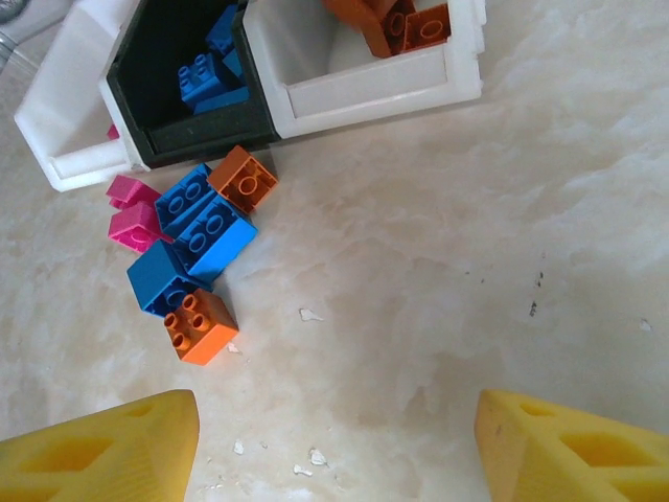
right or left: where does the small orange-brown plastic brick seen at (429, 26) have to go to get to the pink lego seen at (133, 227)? Left
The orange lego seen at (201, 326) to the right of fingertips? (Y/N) N
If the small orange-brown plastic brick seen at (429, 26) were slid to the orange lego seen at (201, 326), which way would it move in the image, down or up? Down
